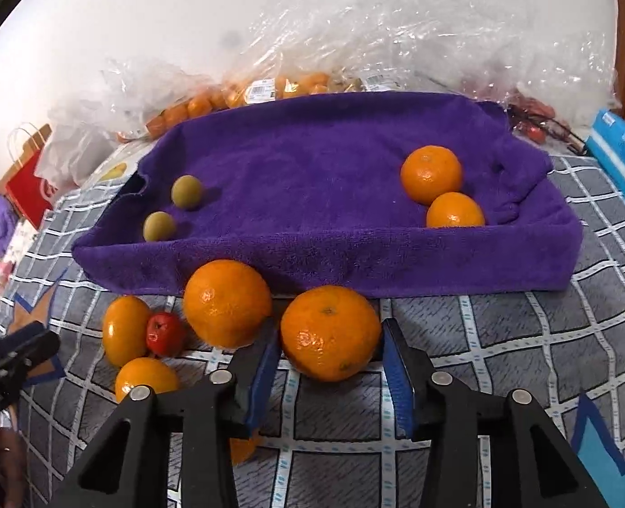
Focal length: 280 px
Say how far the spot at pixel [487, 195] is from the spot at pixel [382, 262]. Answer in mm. 114 millimeters
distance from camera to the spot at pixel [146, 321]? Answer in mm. 127 millimeters
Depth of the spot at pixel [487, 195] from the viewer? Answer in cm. 16.7 centimeters
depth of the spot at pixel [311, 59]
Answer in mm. 311 millimeters
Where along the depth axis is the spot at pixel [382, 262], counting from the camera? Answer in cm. 12.1 centimeters
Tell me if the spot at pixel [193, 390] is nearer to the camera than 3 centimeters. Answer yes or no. no
